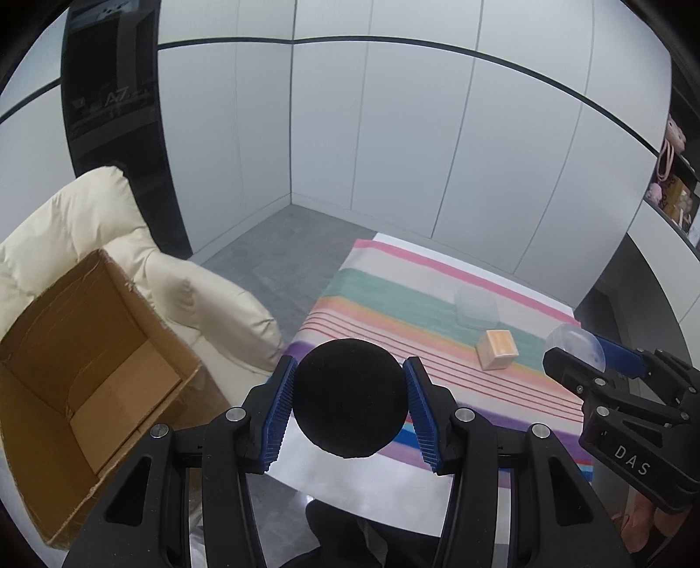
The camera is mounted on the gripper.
Q1. Does the gap between the lens and the point at (x=443, y=451) exceed 40 mm? Yes or no?
A1. Yes.

Q2. Estimate the extra distance from the camera to the point at (x=533, y=376) compared with the point at (x=311, y=473). Give it in mm.
A2. 107 mm.

Q3. Tell me how far into the scene the point at (x=499, y=309) sits, measured from the camera. Give it in mm.
A3. 482 mm.

Q4. For this photo, is the point at (x=286, y=215) or the point at (x=155, y=340) closer to the camera?
A4. The point at (x=155, y=340).

Q5. Can you measure the point at (x=443, y=451) to the point at (x=533, y=376) (mm)?
A5. 445 mm.

Q6. depth from camera for the point at (x=544, y=409)
Give it in mm.
A6. 331 mm.

Q7. Work out how far the point at (x=544, y=409) is from the point at (x=155, y=340). Give it in mm.
A7. 647 mm.

